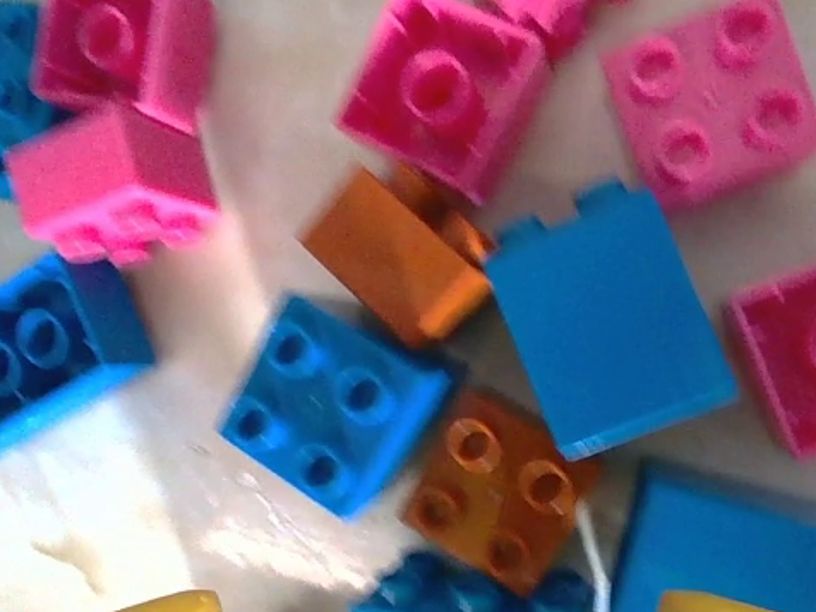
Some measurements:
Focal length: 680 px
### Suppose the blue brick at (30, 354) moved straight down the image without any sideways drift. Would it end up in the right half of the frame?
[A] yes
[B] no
[B]

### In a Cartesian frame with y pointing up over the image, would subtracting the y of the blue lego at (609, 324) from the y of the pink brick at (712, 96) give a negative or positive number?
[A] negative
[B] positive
[B]

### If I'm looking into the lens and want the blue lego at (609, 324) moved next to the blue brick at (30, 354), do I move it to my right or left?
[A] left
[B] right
[B]

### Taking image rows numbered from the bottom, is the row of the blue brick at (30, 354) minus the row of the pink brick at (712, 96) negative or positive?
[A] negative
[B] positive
[A]

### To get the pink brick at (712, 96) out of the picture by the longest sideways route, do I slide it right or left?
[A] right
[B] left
[B]

